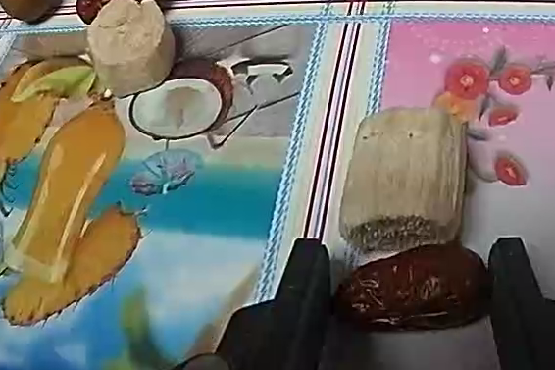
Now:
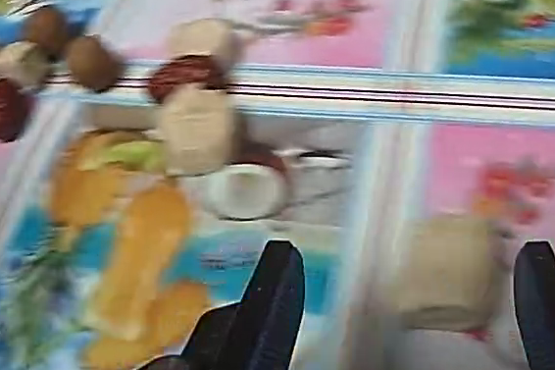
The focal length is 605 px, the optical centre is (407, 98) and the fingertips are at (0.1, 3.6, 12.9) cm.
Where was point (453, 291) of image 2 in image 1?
[413, 201]
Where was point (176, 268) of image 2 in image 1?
[104, 197]
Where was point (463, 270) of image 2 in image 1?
[425, 177]
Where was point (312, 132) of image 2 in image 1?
[256, 39]
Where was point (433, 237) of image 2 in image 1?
[389, 141]
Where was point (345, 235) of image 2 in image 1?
[288, 145]
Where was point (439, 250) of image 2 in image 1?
[396, 155]
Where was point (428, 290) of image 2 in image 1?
[382, 202]
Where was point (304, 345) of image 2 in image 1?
[240, 276]
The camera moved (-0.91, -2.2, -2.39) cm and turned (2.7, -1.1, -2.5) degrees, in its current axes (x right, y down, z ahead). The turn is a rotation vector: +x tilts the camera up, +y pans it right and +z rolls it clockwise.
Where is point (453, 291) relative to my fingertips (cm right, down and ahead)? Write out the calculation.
Same point in image 1: (413, 201)
Lens distortion: too large to triangulate
Depth by eye ≈ 13.8 cm
Right of the camera ≈ 1.1 cm
Down from the camera ≈ 4.6 cm
Offset = (right, down, depth) - fingertips = (1.1, 4.6, 13.8) - (0.1, 3.6, 12.9) = (1.0, 1.0, 0.9) cm
Is that point where the fingertips would close? maybe
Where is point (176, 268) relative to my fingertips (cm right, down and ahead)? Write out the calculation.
Same point in image 1: (104, 197)
Lens distortion: too large to triangulate
Depth by eye ≈ 16.9 cm
Right of the camera ≈ -7.0 cm
Down from the camera ≈ 5.2 cm
Offset = (right, down, depth) - fingertips = (-7.0, 5.2, 16.9) - (0.1, 3.6, 12.9) = (-7.1, 1.6, 4.0) cm
Is that point where the fingertips would close? no
